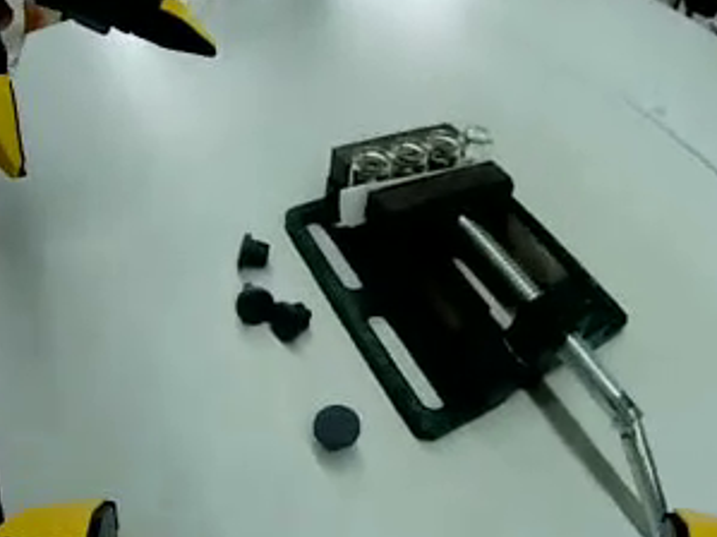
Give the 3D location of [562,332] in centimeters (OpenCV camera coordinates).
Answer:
(8.4, 2.6, 19.9)

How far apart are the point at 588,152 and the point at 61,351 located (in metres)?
0.386

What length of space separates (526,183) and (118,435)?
0.288 metres

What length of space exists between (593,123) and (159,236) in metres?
0.361

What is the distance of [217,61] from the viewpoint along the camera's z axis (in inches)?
17.01

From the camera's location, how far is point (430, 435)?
0.667 ft

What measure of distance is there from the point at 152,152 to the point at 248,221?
10.7 cm

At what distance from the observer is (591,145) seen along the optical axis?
1.237ft

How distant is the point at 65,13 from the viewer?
24.9 cm

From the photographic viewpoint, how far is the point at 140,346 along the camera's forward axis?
226 millimetres

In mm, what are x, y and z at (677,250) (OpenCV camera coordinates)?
(215, -13, 296)

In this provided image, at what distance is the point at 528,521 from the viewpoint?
18.0cm

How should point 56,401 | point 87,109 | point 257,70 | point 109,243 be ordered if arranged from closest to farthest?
point 56,401, point 109,243, point 87,109, point 257,70

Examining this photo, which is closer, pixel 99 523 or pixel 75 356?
pixel 99 523

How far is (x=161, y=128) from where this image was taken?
0.350 m

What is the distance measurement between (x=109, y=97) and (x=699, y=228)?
0.485 m

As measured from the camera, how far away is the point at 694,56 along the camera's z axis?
61.1cm

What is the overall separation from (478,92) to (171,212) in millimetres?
280

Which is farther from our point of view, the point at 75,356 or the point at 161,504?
the point at 75,356

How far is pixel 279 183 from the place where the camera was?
31.2 centimetres

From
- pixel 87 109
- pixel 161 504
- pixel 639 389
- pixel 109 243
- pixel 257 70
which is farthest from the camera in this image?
pixel 257 70

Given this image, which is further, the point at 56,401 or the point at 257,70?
the point at 257,70

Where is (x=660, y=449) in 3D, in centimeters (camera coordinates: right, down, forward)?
(14.2, 8.6, 20.0)
